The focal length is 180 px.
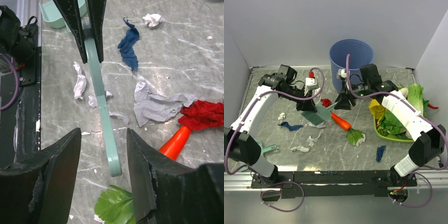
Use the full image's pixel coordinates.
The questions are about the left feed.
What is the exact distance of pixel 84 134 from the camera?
16.79 inches

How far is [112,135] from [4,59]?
1.737ft

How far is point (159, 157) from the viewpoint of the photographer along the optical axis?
0.088 m

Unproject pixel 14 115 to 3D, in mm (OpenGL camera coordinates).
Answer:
(-255, -10, -478)

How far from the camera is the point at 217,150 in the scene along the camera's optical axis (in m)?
0.357

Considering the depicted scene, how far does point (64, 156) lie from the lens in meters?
0.098

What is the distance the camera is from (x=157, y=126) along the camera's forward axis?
0.395 m

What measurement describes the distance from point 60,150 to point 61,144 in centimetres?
1.1

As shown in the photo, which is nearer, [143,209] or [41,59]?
[143,209]

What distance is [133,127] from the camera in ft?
1.328

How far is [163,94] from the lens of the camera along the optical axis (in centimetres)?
41.0

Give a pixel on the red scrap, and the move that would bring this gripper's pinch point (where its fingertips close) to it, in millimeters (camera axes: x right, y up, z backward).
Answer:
(211, 114), offset (195, 13, -198)

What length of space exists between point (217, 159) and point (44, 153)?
359 millimetres

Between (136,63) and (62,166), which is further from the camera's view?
(136,63)

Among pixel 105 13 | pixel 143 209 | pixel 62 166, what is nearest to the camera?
pixel 143 209

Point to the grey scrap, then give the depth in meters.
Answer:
[159, 105], 0.392 meters

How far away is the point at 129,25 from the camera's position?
17.78 inches

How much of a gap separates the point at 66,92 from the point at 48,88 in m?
0.053

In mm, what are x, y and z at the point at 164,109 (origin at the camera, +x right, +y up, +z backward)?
(109, 4, -387)
